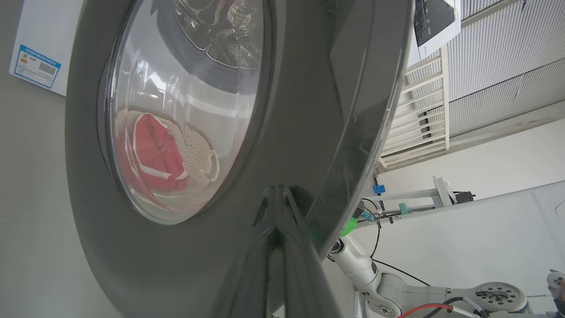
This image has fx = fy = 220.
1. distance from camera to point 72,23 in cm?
~38 cm
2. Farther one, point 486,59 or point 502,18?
point 486,59
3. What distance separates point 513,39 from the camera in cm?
~126 cm
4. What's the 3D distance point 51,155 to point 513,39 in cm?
~229 cm
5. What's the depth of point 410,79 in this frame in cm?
~150 cm
